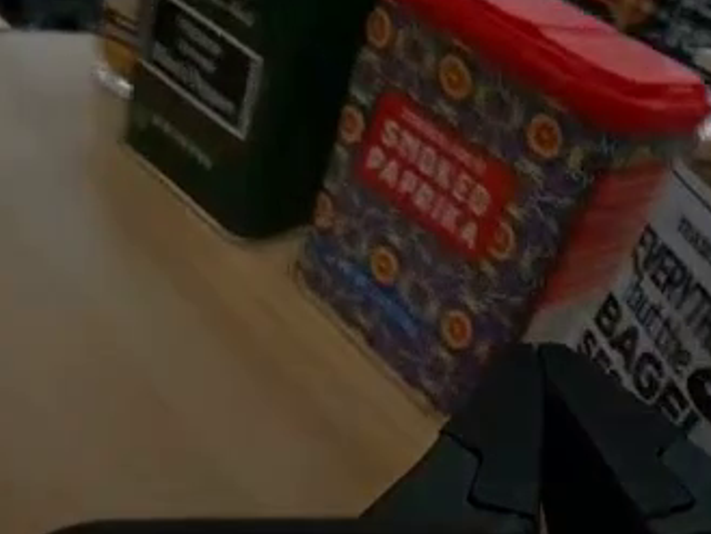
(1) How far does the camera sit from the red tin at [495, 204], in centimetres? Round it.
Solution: About 14 centimetres.
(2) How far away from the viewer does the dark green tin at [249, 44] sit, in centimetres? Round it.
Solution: About 17 centimetres.
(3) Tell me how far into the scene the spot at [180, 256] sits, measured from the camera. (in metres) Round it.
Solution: About 0.18 metres.
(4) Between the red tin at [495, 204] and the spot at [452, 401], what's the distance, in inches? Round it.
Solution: About 2 inches.
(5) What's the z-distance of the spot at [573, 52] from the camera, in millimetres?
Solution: About 124 millimetres.
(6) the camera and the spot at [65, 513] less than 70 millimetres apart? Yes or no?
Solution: No.
